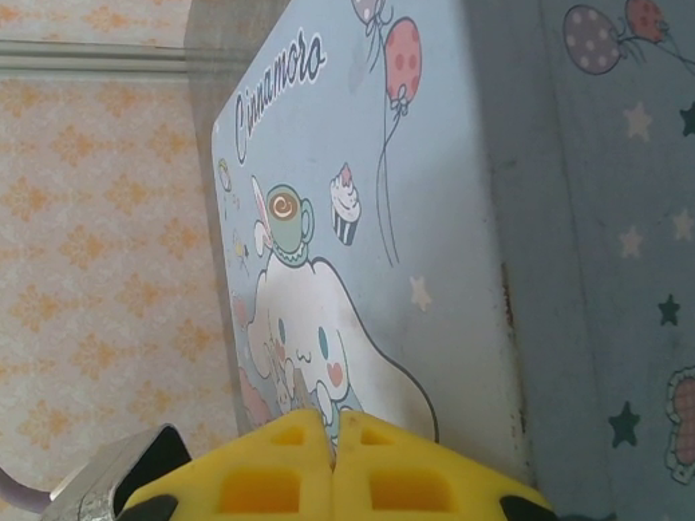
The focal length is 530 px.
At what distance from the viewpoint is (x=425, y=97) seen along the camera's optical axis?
0.079 m

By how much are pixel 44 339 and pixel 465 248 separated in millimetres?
702

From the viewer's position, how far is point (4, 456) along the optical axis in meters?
0.612

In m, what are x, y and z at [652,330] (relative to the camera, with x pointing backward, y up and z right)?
(-0.085, -0.011, 0.049)

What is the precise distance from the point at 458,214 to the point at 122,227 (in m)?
0.707

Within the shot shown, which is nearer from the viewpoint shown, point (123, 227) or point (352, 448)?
point (352, 448)

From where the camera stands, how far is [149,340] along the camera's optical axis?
69.5 centimetres

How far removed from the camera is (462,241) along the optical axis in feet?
0.249

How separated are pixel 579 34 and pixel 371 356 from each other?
0.068 meters

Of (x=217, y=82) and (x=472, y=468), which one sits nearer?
(x=472, y=468)

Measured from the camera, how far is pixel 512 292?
71mm

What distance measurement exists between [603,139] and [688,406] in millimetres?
47

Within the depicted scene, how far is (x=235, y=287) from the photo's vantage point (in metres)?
0.200

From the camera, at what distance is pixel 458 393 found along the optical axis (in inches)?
3.19

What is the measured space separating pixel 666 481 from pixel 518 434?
33 millimetres

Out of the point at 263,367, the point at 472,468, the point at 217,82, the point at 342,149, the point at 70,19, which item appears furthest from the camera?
the point at 70,19

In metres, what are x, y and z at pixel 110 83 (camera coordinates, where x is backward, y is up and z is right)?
(-0.724, 0.251, -0.337)

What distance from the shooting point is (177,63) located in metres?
0.741

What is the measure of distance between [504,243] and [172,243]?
707 mm

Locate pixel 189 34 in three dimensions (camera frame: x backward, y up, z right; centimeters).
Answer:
(-65.3, 29.0, -20.2)

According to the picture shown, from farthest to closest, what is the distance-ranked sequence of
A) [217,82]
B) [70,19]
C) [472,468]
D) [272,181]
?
1. [70,19]
2. [217,82]
3. [272,181]
4. [472,468]

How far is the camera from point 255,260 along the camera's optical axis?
0.171 meters
